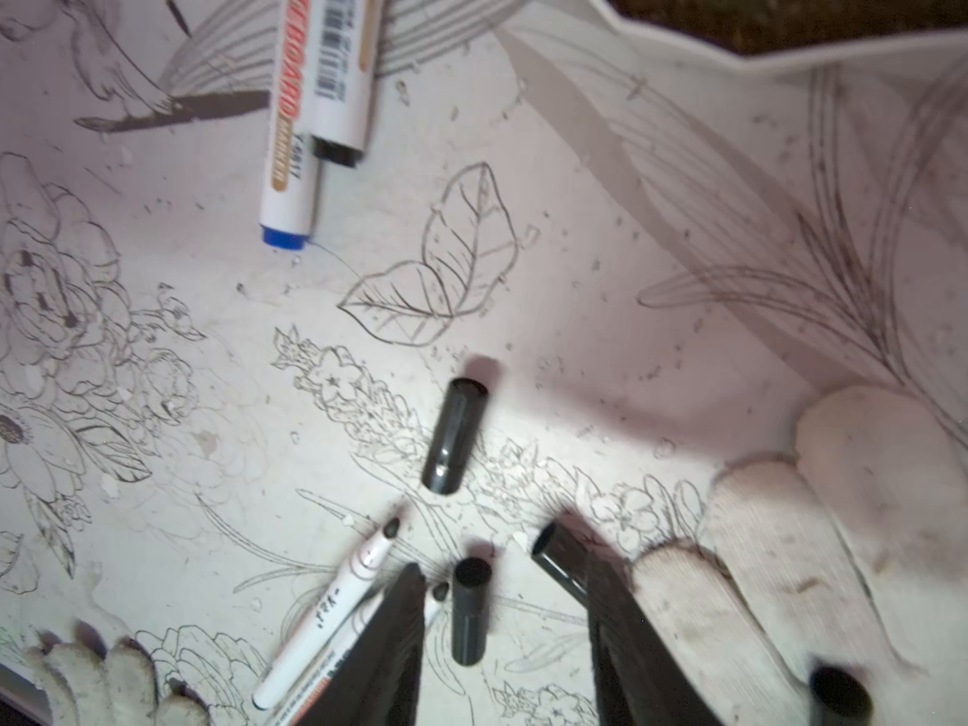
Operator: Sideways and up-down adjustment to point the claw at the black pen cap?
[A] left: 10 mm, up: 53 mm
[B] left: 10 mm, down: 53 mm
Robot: [B]
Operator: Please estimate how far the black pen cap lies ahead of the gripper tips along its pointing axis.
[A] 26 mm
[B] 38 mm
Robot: [A]
